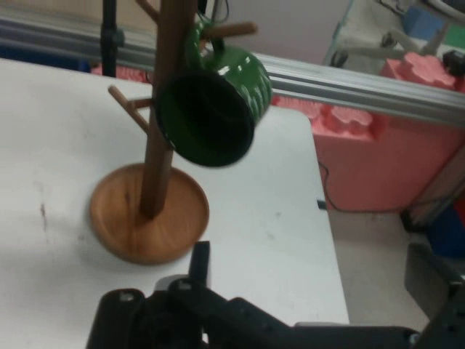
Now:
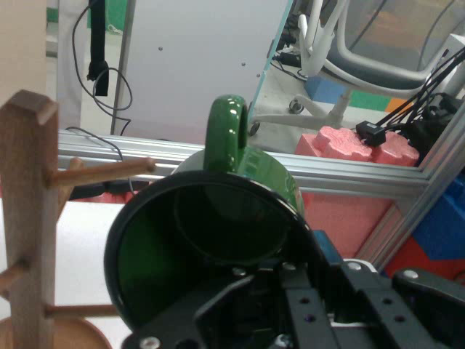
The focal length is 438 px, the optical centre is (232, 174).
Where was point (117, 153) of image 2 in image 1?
hidden
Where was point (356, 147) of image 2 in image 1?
[439, 75]
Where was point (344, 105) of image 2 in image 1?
[438, 41]
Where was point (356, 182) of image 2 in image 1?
[432, 108]
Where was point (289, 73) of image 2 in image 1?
[387, 6]
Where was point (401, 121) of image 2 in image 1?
out of view
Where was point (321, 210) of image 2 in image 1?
[395, 136]
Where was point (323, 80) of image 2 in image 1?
[422, 14]
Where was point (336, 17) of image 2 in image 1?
out of view
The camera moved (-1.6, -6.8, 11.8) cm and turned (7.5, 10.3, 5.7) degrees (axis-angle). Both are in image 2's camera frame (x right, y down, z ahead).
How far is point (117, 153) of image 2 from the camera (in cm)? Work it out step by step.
Same point in image 1: hidden, so can't triangulate
Estimated depth: about 79.0 cm
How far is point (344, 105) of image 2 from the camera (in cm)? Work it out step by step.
Same point in image 1: (438, 41)
Lens distortion: small
Corrected for the turn = (438, 41) rotated by (-7.5, -10.3, -5.7) degrees = (334, 94)
Parallax in y = 94 - 105 = -11 px
Pixels from centre = 94 - 174 = -80 px
Depth = (focal length * move down - pixels from centre * move ahead) / parallax = (438 * (-6.8) - (-80) * 11.8) / (-11) = (-2978.4 - (-944)) / (-11) = -2034.4 / (-11) = 184.9 cm
